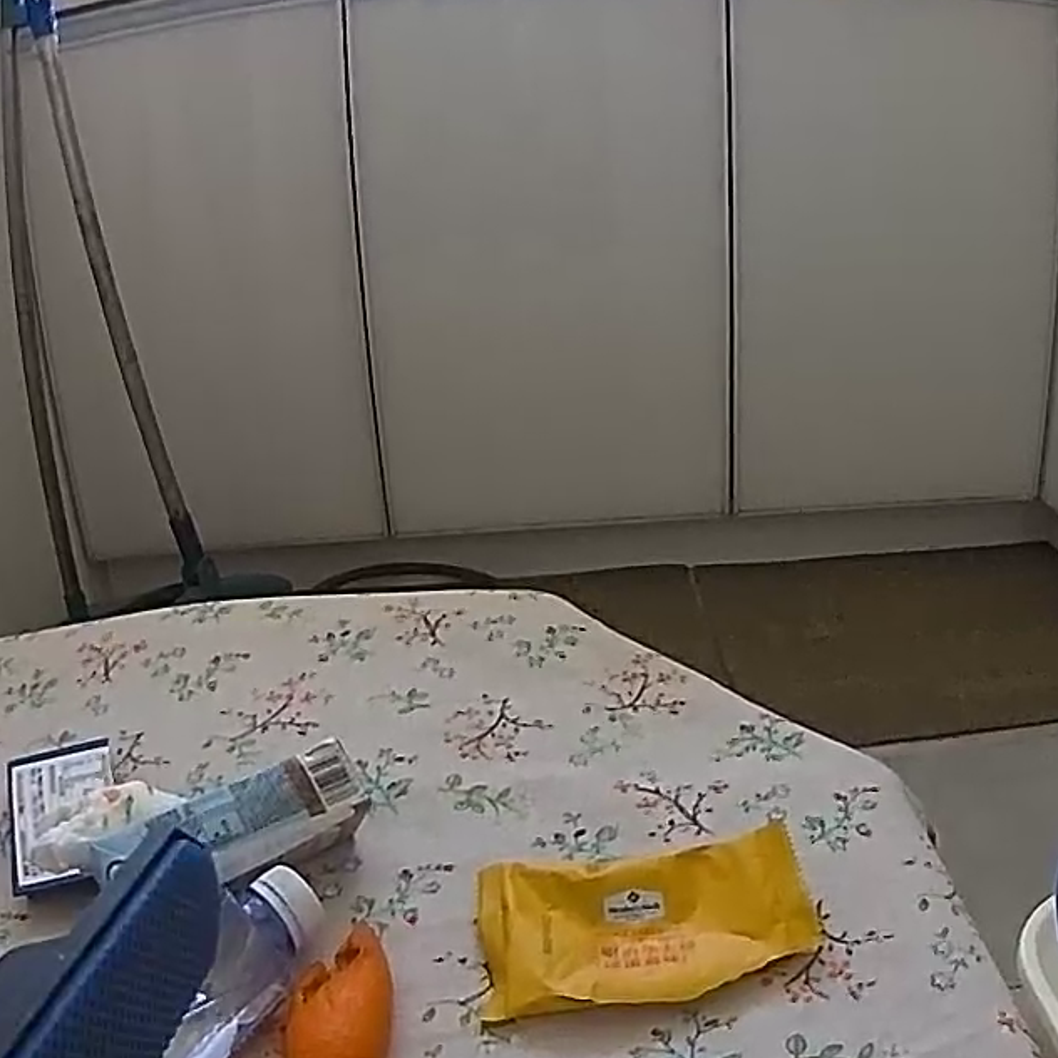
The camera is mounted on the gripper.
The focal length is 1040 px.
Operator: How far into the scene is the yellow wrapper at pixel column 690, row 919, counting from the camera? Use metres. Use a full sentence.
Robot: In this image, the depth of the yellow wrapper at pixel column 690, row 919 is roughly 0.394 metres.
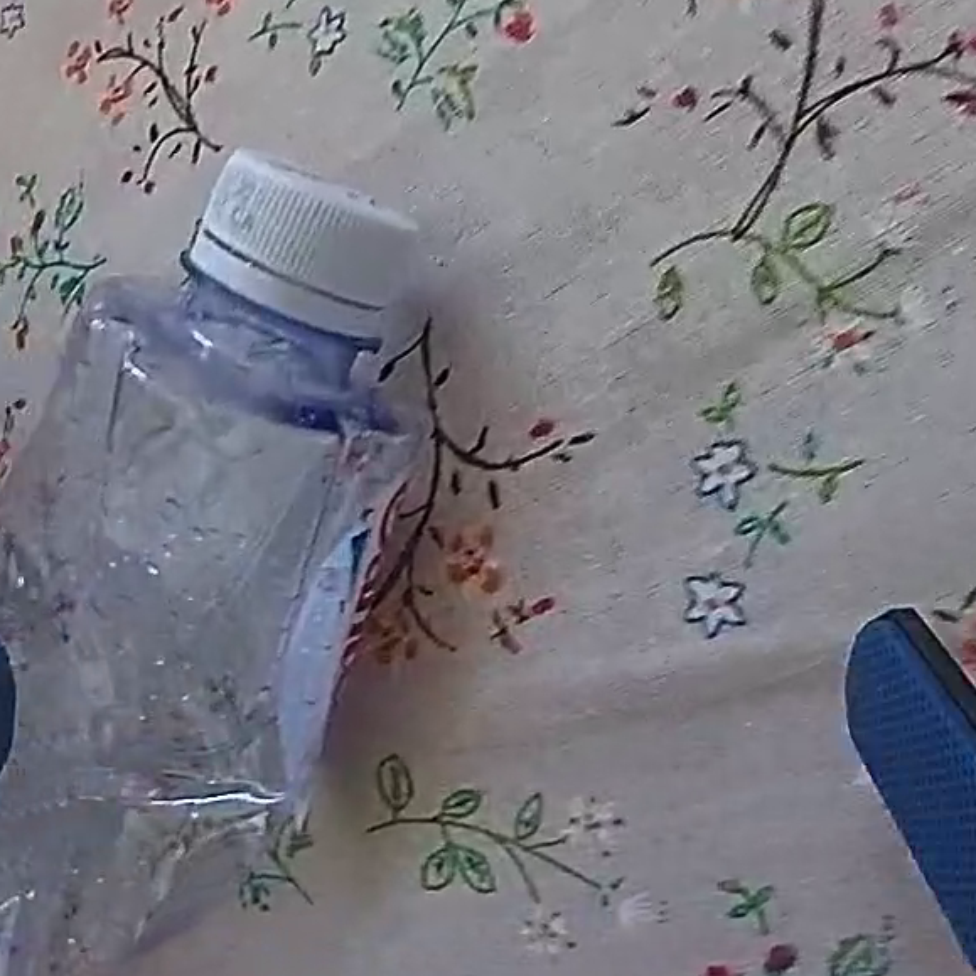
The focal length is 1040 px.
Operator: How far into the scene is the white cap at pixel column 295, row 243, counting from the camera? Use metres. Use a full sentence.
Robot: In this image, the depth of the white cap at pixel column 295, row 243 is roughly 0.144 metres.
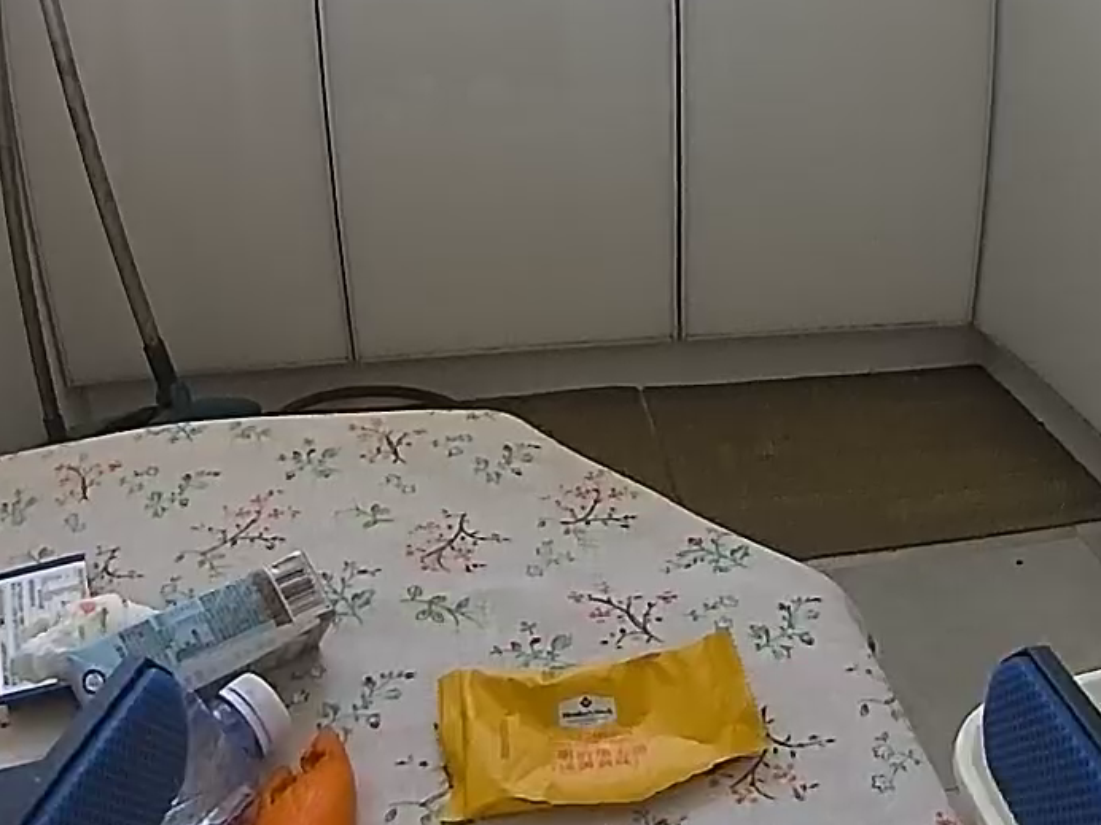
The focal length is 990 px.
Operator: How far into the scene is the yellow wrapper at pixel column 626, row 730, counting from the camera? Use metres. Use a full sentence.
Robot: In this image, the depth of the yellow wrapper at pixel column 626, row 730 is roughly 0.391 metres.
